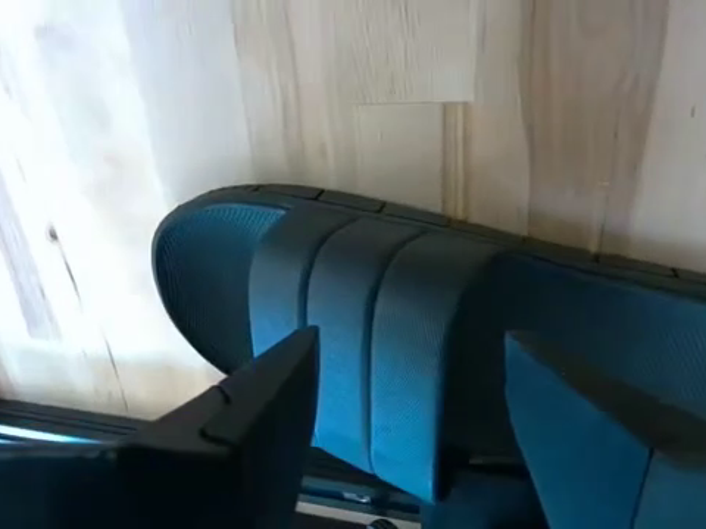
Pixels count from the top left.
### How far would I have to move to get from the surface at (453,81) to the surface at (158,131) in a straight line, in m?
0.120

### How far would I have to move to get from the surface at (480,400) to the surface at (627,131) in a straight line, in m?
0.114

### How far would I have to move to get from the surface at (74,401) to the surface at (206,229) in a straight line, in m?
0.176

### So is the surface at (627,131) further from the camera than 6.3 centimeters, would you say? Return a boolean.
True

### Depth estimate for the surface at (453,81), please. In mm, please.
159

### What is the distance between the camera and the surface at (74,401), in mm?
289

